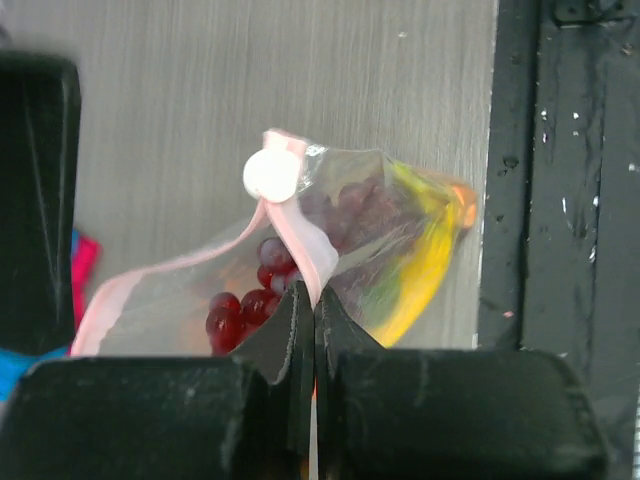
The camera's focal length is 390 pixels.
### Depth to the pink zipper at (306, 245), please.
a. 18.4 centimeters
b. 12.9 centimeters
b

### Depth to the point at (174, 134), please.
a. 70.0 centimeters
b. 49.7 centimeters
b

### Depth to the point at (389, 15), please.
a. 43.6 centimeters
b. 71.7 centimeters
a

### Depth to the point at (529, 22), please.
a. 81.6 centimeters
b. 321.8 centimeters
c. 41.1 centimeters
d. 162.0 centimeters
c

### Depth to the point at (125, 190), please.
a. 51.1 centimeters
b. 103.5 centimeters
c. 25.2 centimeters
a

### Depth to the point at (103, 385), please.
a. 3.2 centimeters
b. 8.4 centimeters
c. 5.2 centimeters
a

